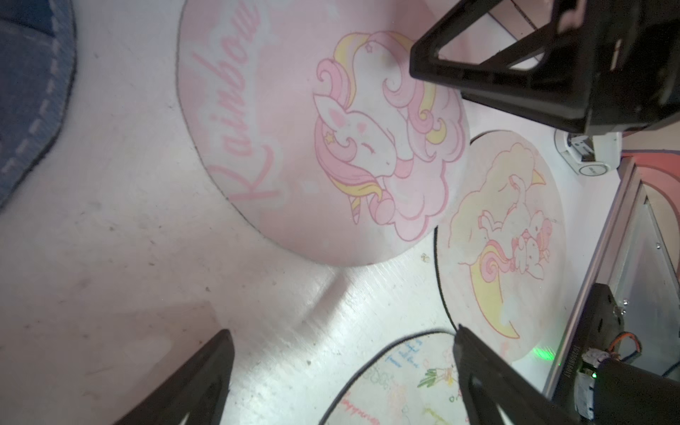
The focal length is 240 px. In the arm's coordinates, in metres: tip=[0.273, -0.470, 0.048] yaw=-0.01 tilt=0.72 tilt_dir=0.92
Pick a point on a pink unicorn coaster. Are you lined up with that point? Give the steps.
Pink unicorn coaster: pixel (331, 143)
Where the gripper would land if it went straight down: (312, 317)
Error right in the image ≈ 0.010 m
Error up in the image ≈ 0.087 m
Image right, in the arm's axes = (cos(yaw), sin(yaw)) = (cos(-0.01), sin(-0.01)) = (1.000, -0.010)
Image up, in the arm's axes = (-sin(yaw), cos(yaw)) = (0.010, 1.000)
Move = error right · image right + error up · image up = 0.010 · (1.000, -0.010) + 0.087 · (0.010, 1.000) = (0.011, 0.087) m
Target = tip + move = (0.273, -0.470) + (0.011, 0.087) = (0.284, -0.383) m
Length of the move = √(0.011² + 0.087²) = 0.088 m
Lined up (within 0.02 m)? 0.088 ≥ 0.02, so no
